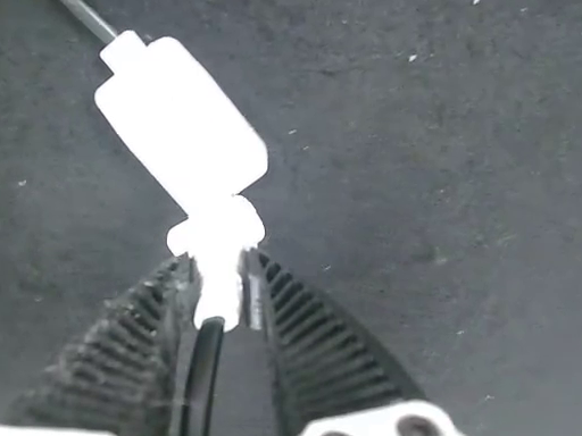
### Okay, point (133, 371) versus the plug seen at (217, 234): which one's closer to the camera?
Point (133, 371) is closest.

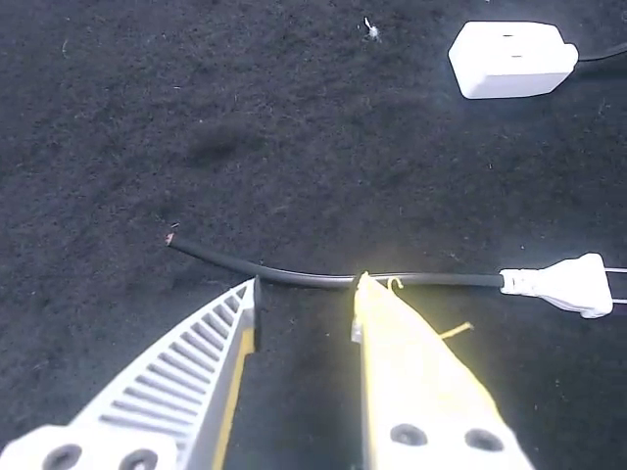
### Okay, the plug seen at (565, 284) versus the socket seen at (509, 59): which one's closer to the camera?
The plug is closest.

